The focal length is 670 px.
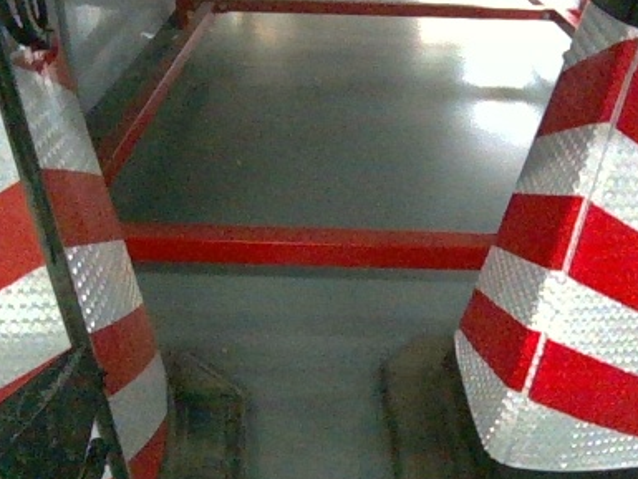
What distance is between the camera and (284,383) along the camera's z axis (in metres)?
0.846

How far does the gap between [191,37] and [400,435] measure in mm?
1235

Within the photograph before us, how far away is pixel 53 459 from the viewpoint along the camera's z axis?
8.8 centimetres

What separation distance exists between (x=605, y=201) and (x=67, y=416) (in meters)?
0.498

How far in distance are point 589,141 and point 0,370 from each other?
46.1 cm

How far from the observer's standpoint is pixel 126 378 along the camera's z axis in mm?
551

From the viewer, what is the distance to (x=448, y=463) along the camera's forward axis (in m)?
0.718

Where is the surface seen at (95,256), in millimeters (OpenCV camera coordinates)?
(-166, 12, 501)

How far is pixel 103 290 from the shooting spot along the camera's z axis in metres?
0.510

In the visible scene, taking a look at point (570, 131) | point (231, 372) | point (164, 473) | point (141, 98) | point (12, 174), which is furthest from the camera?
point (141, 98)

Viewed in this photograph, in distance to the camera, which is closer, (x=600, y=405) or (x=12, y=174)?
(x=12, y=174)

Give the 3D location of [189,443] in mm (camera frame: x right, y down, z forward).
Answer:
(-133, 211, 698)

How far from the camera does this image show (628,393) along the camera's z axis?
0.597 m

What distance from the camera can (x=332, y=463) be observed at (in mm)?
749

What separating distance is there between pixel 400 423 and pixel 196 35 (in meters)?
1.266

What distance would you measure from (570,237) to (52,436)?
0.508 meters

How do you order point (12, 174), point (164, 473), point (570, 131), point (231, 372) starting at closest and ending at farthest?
point (12, 174), point (570, 131), point (164, 473), point (231, 372)

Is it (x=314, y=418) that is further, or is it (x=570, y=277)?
(x=314, y=418)

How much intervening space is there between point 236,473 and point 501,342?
0.294 meters

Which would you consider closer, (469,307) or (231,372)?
(469,307)

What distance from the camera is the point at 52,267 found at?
44.2 centimetres

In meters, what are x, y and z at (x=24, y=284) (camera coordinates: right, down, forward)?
(-0.193, 0.029, 0.442)

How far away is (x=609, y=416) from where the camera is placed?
60.7cm
